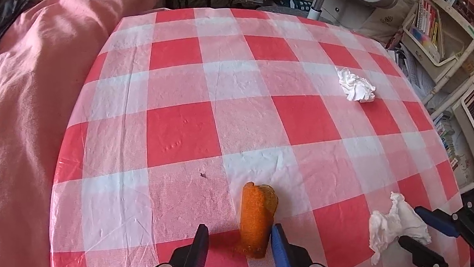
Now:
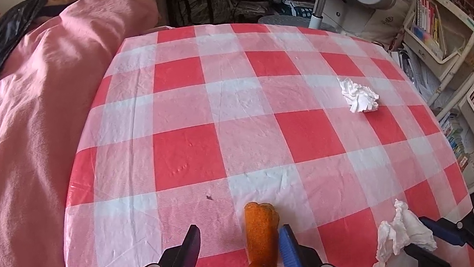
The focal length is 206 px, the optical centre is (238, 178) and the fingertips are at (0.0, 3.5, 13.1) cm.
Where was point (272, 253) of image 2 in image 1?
[267, 236]
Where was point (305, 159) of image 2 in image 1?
[301, 142]
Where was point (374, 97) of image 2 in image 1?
[371, 89]
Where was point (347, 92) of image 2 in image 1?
[344, 82]
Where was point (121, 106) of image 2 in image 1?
[115, 82]
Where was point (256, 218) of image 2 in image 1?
[250, 198]
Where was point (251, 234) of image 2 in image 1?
[245, 215]
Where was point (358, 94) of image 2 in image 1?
[356, 84]
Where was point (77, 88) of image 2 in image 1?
[71, 64]
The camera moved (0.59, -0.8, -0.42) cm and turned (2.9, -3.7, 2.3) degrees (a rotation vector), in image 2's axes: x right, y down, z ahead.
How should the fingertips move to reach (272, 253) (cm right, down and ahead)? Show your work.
Same point in image 1: (267, 236)
Lens distortion: too large to triangulate
Depth ≈ 12.3 cm
Right of the camera ≈ 2.2 cm
Down from the camera ≈ 4.8 cm
Offset = (right, down, depth) - fingertips = (2.2, 4.8, 12.3) - (0.0, 3.5, 13.1) = (2.2, 1.3, -0.8) cm
Between the fingers? maybe
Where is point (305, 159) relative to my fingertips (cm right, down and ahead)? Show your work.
Same point in image 1: (301, 142)
Lens distortion: small
Without the rotation = (301, 142) rotated by (-2.9, 3.7, -2.3) degrees = (314, 149)
Disparity in y = 149 - 159 = -10 px
Pixels from centre = 149 - 178 = -29 px
Depth = (focal length · move down - pixels from centre · move ahead) / disparity = (206 · (-0.8) - (-29) · (-0.42)) / (-10) = (-164.8 - 12.18) / (-10) = -176.98 / (-10) = 17.7 cm
Right of the camera ≈ 6.1 cm
Down from the camera ≈ -1.7 cm
Offset = (right, down, depth) - fingertips = (6.1, -1.7, 17.7) - (0.0, 3.5, 13.1) = (6.1, -5.2, 4.6) cm
Between the fingers? no
